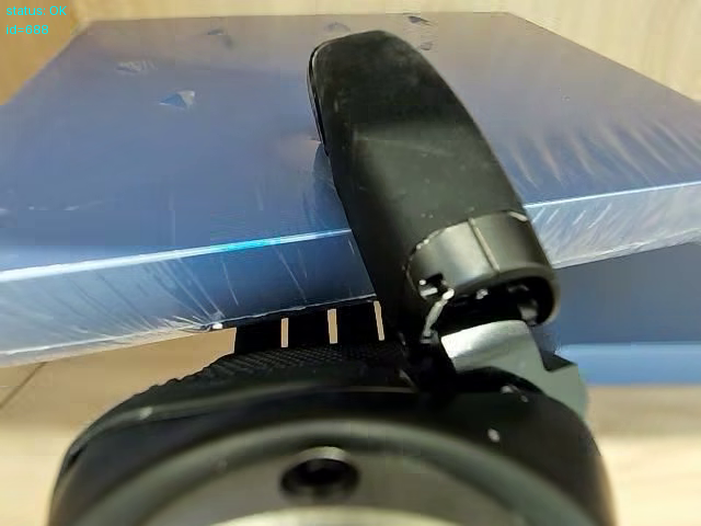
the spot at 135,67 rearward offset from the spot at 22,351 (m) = 0.080
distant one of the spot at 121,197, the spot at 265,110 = spot at 265,110
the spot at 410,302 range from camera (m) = 0.060
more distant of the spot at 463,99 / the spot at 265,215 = spot at 463,99
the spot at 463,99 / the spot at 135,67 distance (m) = 0.160
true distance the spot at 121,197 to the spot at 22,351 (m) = 0.047
